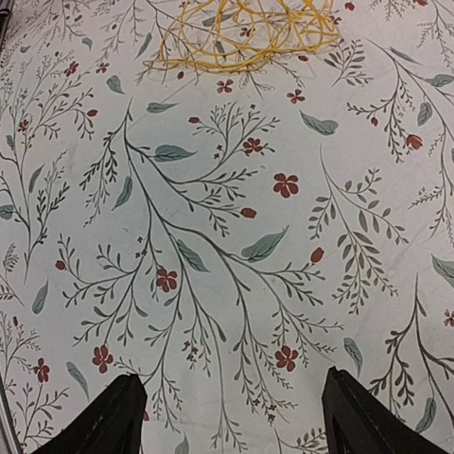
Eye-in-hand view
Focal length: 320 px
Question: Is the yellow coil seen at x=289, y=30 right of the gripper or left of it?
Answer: right

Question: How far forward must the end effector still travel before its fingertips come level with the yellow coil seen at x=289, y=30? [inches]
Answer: 8.4

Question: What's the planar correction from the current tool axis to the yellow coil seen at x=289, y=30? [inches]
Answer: right by 2.0, then up by 5.3

